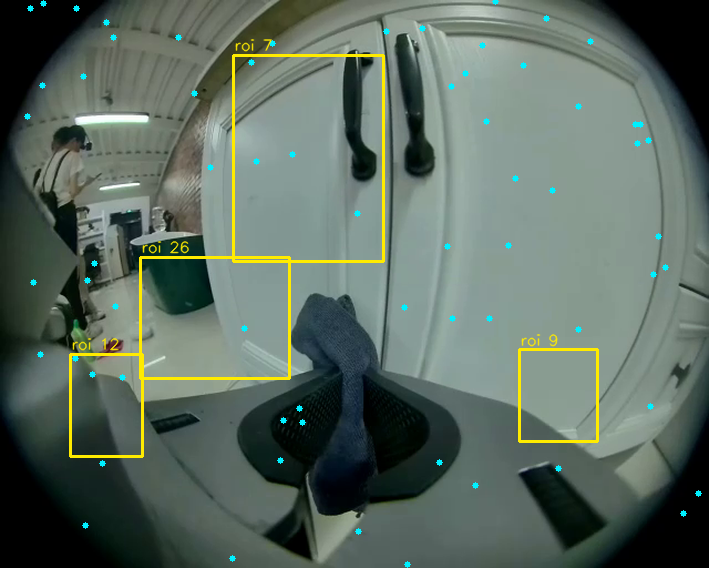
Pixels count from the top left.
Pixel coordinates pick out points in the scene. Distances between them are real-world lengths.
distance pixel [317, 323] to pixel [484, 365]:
13.0 centimeters
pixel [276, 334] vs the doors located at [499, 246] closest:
the doors located at [499, 246]
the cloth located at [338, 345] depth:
10.4 centimeters
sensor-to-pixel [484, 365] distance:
10.1 centimeters
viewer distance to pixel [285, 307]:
18.4 centimeters
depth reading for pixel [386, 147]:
9.5 centimeters
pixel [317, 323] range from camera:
11.0 centimeters
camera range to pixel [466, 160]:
7.6 centimeters
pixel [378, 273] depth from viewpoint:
12.2 centimeters
